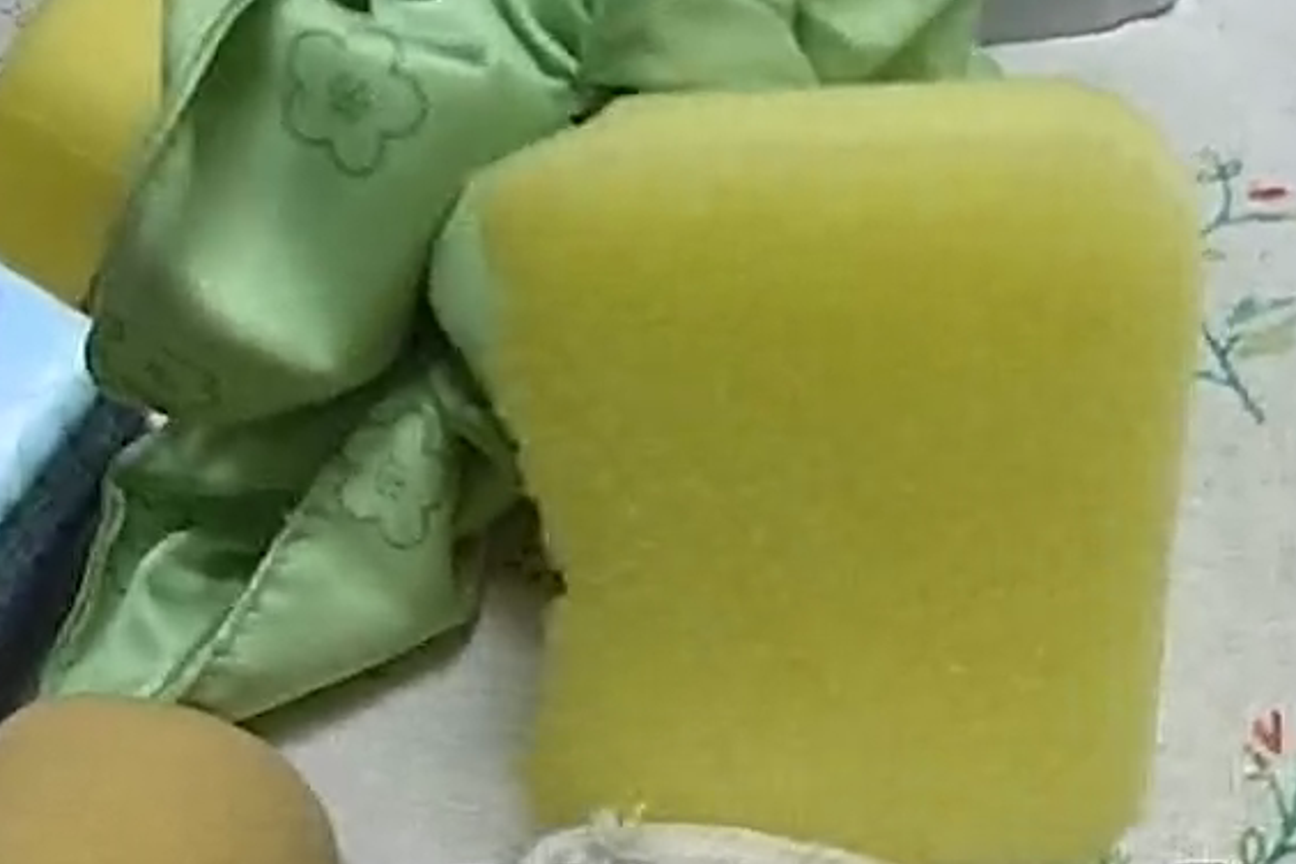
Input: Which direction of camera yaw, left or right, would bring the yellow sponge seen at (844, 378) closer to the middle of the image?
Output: Right
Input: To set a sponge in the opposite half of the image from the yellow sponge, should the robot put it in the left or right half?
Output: Left
